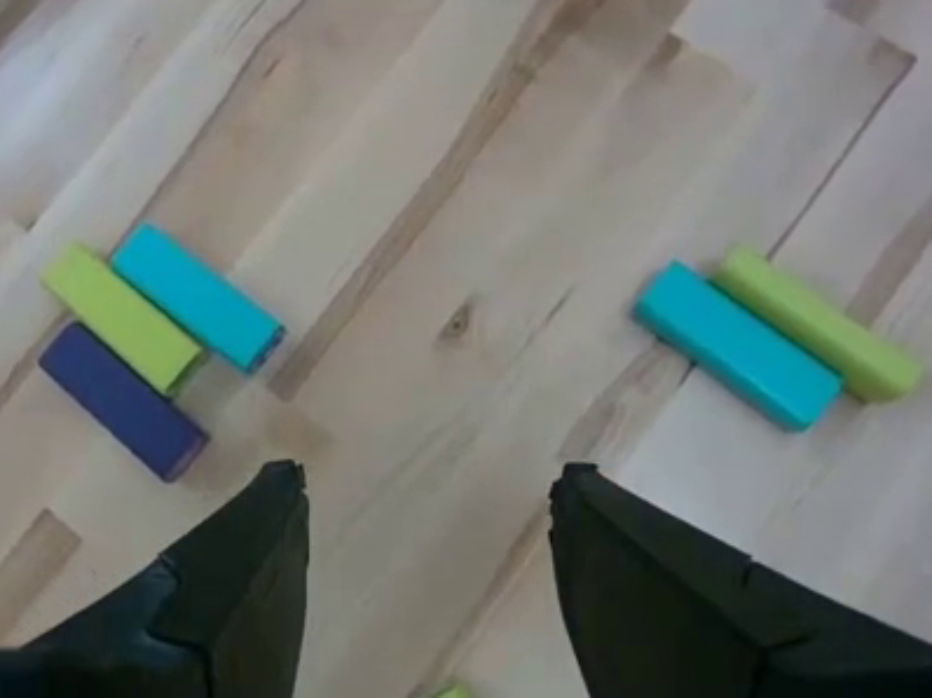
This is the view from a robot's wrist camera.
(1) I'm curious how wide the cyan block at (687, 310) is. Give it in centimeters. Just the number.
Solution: 2.5
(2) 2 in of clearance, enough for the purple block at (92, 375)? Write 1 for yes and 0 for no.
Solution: 1
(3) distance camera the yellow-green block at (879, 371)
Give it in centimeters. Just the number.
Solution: 26.4
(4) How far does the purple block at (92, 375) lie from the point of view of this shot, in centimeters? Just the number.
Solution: 31.1
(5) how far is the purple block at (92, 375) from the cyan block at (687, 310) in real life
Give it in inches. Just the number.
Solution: 9.3
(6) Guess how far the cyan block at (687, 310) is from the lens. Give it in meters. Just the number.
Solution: 0.284
